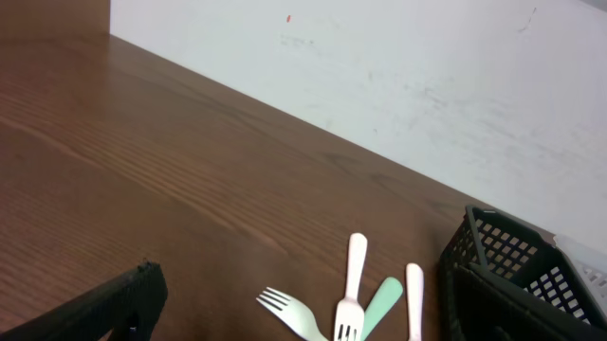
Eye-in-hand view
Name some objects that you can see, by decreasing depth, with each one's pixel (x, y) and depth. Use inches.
- pink utensil handle: [358, 242]; 15.3 in
- black mesh basket: [509, 251]; 14.8 in
- pink utensil handle: [414, 282]; 14.5 in
- green plastic utensil: [390, 291]; 13.4 in
- white plastic fork: [349, 322]; 11.5 in
- white plastic fork: [295, 314]; 10.9 in

